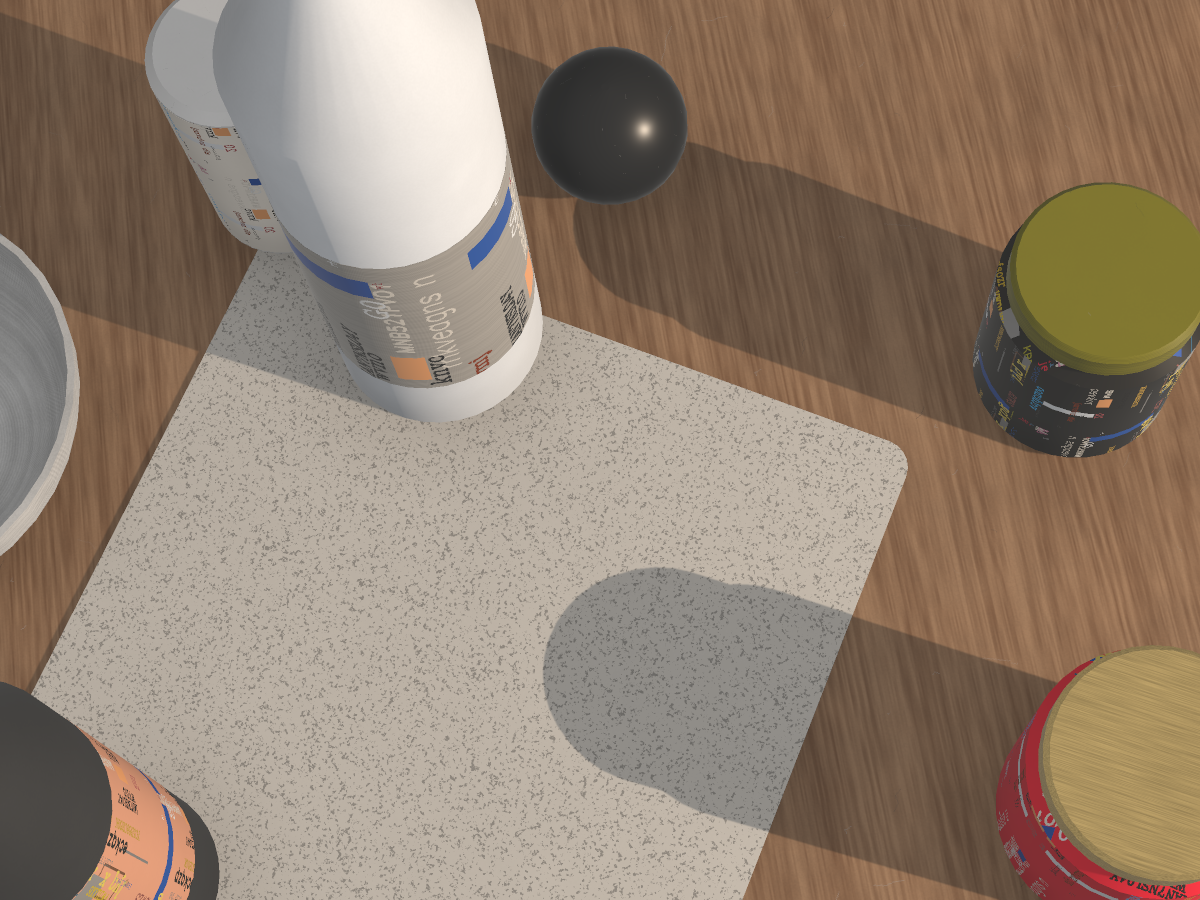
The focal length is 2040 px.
How do the spot at pixel column 155, row 851 and the spot at pixel column 179, row 707 compare, which is closer to the camera? Answer in JSON. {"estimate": "spot at pixel column 155, row 851"}
What's the depth of the spot at pixel column 979, row 712 in this frame in m? Answer in JSON. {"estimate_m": 0.812}
Seen from the camera, which is farther off, the spot at pixel column 1183, row 756 or the spot at pixel column 16, row 653? Answer in JSON. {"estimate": "spot at pixel column 16, row 653"}
Are the camera and the ball at column 609, row 125 separated by more than 1 metre? Answer in JSON. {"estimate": false}
Estimate the camera's range to the jar at column 1089, row 319. (in m) Answer in JSON. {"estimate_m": 0.756}
How far is the ball at column 609, row 125 located from the jar at column 1089, row 319 in m? Answer in JSON. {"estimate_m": 0.213}
